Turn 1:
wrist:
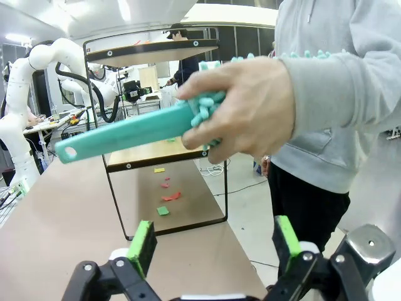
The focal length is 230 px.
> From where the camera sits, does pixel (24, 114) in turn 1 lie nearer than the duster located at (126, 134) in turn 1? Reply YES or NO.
NO.
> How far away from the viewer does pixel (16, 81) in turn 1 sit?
Approx. 694 mm.
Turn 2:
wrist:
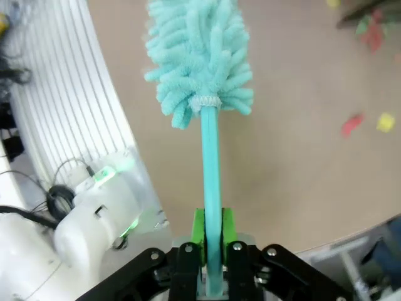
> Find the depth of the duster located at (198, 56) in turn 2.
Approx. 119 mm.
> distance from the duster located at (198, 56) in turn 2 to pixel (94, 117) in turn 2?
Approx. 505 mm.
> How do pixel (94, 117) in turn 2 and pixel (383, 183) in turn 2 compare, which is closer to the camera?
Pixel (383, 183) in turn 2.
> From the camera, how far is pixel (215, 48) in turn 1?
Approx. 326 mm.
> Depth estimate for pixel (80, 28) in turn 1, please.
Approx. 4305 mm.
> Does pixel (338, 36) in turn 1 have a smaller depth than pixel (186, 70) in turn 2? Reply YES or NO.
NO.
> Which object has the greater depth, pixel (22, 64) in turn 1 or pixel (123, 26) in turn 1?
Pixel (123, 26) in turn 1.
